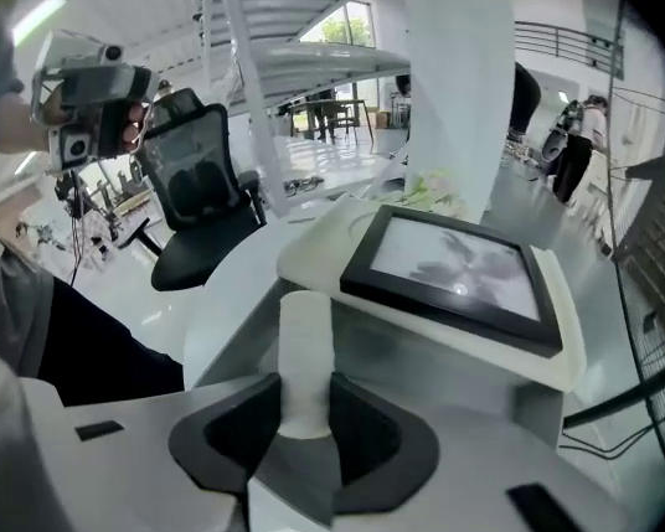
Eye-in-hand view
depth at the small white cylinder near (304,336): 102 millimetres.
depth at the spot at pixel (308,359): 97 millimetres.
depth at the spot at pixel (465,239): 147 millimetres.
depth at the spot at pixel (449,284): 115 millimetres.
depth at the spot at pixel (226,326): 193 millimetres.
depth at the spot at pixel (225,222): 787 millimetres.
